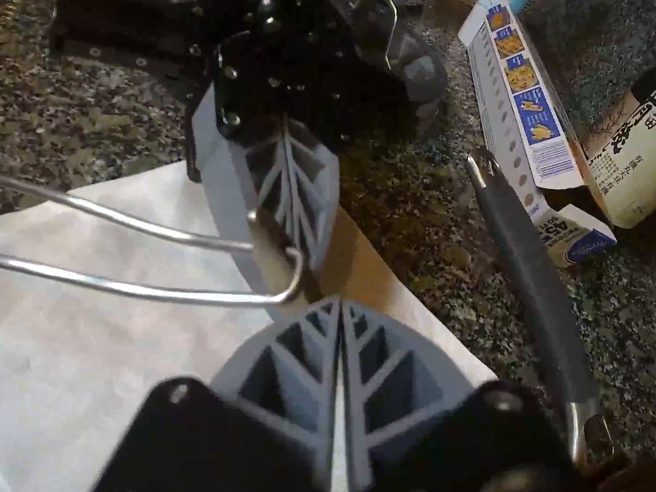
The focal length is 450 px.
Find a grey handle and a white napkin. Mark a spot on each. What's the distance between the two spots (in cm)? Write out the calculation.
Grey handle: pixel (533, 272), depth ≈ 22.7 cm
White napkin: pixel (48, 363), depth ≈ 13.0 cm
Difference across the image ≈ 19.4 cm
Depth difference = 22.7 − 13.0 = 9.7 cm
Distance = √(difference across the image² + depth difference²) = √(19.4² + 9.7²) = 21.7 cm
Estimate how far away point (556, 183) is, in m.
0.29
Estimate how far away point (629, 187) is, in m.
0.33
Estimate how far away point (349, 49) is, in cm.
18.3
